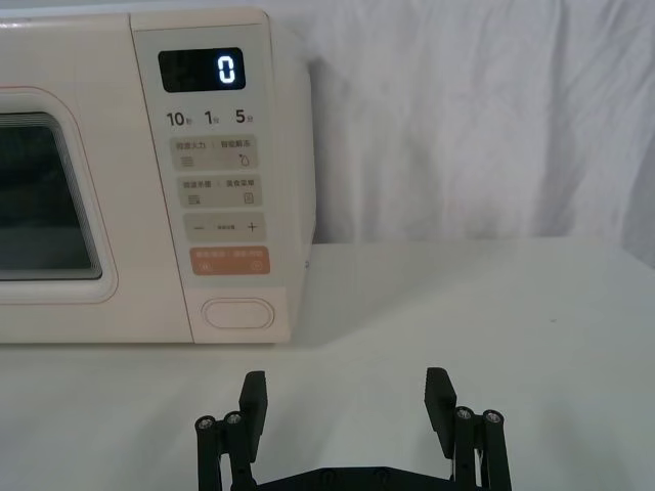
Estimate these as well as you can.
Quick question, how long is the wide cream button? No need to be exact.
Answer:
about 0.06 metres
